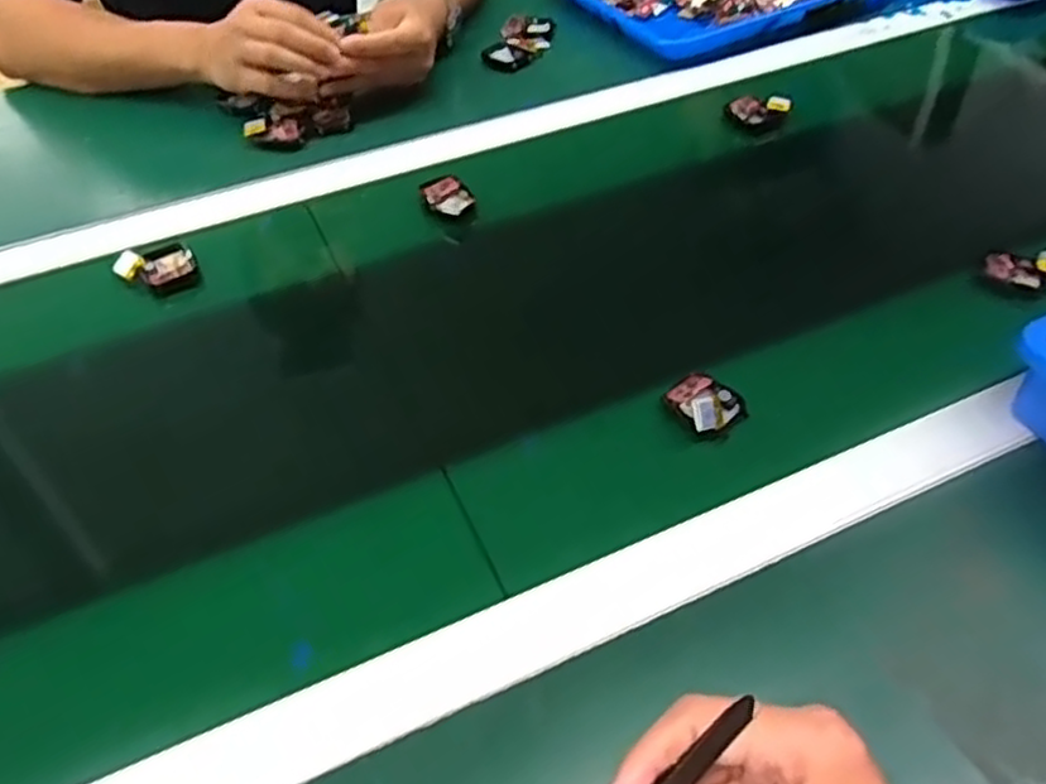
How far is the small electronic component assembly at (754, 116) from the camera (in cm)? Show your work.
Edges: (724, 110), (791, 109)
Physical span ≈ 6.1 cm
Apparent span = √((791 - 724)² + (110 - 109)²) = 67 px
Focal length ≈ 840 px
Depth = focal length × physical span / apparent span = 840 × 6.1 / 67 = 76.5 cm
